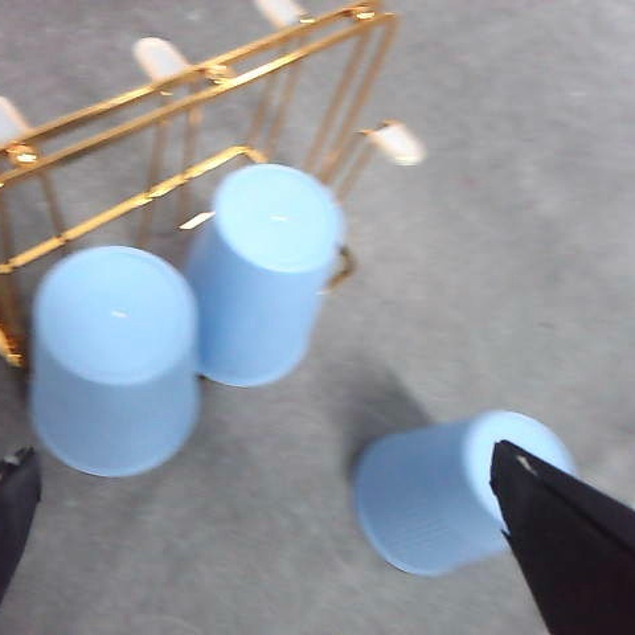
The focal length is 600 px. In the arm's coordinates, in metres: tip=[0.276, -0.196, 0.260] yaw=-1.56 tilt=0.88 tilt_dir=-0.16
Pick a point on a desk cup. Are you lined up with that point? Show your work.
Desk cup: at (450, 496)
Where the gripper would land if lowered straight down: (186, 583)
Error right in the image: about 0.118 m
Error up in the image: about 0.031 m
Image right, in the arm's axes = (cos(yaw), sin(yaw)) = (cos(-1.56), sin(-1.56)) = (0.011, -1.000)
Image up, in the arm's axes = (-sin(yaw), cos(yaw)) = (1.000, 0.011)
Move = error right * image right + error up * image up = 0.118 * (0.011, -1.000) + 0.031 * (1.000, 0.011) = (0.032, -0.118) m
Target = tip + move = (0.276, -0.196) + (0.032, -0.118) = (0.308, -0.314) m
Length of the move = sqrt(0.032^2 + (-0.118)^2) = 0.122 m
Lined up (within 0.02 m)? 0.122 >= 0.02, so no
